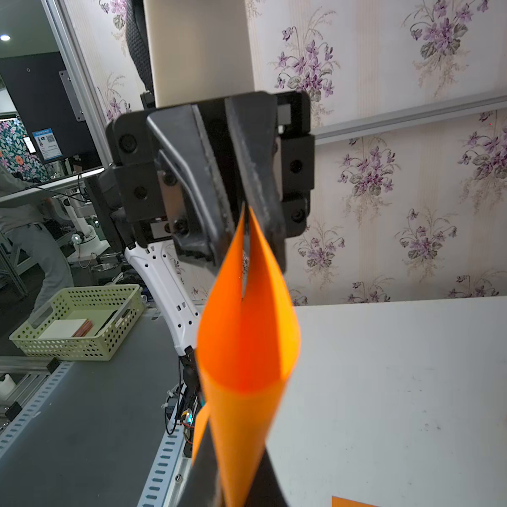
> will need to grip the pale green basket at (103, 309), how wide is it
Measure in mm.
317 mm
